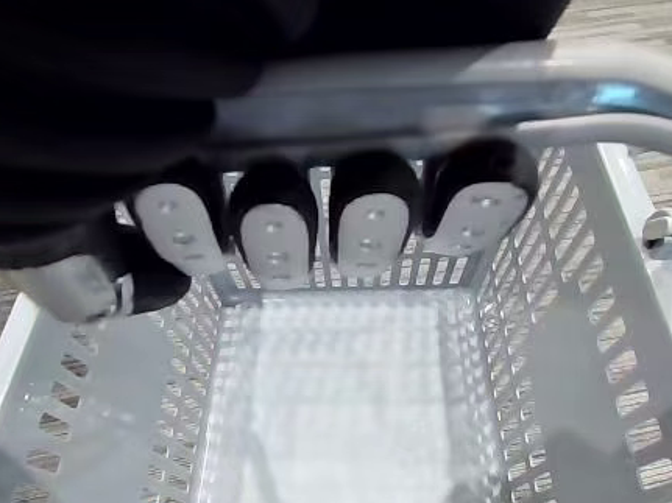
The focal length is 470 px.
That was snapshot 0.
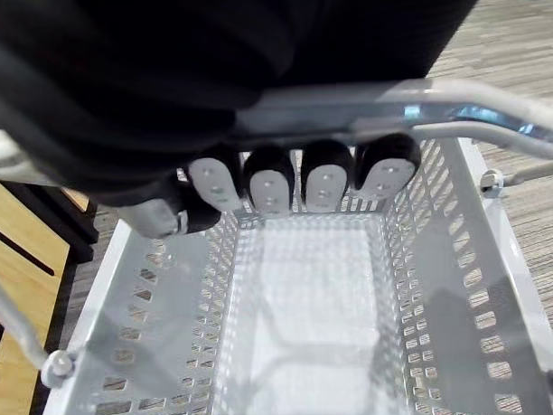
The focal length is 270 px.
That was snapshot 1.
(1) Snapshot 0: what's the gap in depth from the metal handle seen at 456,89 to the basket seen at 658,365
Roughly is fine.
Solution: Around 101 mm.
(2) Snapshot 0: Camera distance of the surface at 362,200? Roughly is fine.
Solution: Around 76 mm.
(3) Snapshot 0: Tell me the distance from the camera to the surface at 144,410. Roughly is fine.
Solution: Around 253 mm.
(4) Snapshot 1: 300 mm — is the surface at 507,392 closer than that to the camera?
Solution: Yes.
